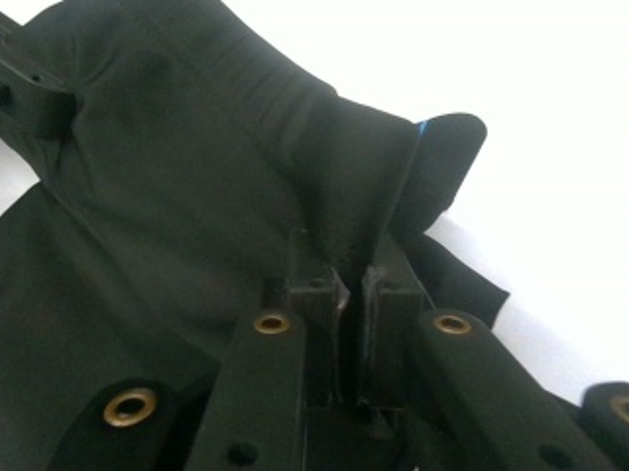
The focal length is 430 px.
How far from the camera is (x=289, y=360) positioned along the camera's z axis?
0.063 m

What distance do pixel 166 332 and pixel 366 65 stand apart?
18.3 cm

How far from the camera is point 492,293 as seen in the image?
6.28 inches

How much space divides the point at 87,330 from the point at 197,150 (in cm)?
7.9

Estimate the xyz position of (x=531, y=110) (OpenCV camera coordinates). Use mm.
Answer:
(107, -62, 216)

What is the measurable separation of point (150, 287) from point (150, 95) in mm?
75

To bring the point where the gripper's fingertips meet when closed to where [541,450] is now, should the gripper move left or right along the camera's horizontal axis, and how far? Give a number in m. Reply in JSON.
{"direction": "right", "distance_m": 0.022}

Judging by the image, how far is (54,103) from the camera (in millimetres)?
159

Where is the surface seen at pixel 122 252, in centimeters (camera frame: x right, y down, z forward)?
(-7.4, 0.6, 16.2)

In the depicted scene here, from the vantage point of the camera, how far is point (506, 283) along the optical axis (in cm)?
16.8

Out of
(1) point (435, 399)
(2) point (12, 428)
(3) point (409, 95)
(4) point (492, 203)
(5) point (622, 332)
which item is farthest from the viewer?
(3) point (409, 95)

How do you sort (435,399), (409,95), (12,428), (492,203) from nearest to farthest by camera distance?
(435,399)
(12,428)
(492,203)
(409,95)

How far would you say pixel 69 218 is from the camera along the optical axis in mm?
178

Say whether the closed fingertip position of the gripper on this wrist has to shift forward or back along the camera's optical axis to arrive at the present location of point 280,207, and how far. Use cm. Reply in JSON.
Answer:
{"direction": "forward", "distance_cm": 2.4}

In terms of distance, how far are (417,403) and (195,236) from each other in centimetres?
10.5

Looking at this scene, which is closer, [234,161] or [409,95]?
[234,161]

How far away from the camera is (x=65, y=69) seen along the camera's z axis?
16.8cm

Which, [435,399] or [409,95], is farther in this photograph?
[409,95]

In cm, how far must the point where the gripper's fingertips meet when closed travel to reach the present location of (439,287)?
5.7

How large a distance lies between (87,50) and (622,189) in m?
0.230

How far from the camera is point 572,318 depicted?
15.9cm

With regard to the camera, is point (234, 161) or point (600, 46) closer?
point (234, 161)

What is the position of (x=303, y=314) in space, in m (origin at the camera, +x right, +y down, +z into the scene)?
(-0.002, 0.014, 0.077)

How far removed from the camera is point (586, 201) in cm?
18.5

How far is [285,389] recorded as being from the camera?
5.7cm

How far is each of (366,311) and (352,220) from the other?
0.024 metres

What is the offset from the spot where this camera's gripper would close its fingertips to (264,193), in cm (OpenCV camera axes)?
(-2.0, -2.0, 2.8)
